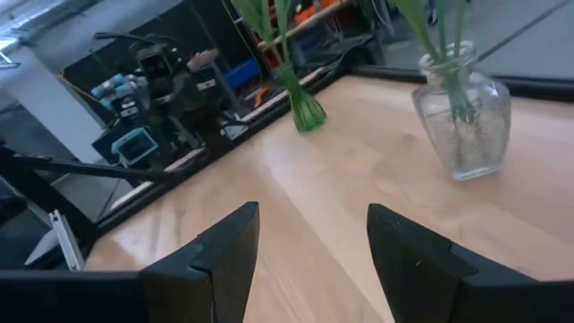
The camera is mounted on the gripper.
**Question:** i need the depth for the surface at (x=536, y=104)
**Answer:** 32.9 centimetres

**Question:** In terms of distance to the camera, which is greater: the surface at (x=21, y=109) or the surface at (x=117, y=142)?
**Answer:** the surface at (x=21, y=109)

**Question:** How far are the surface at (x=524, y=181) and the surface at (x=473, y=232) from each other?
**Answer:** 7.2 centimetres

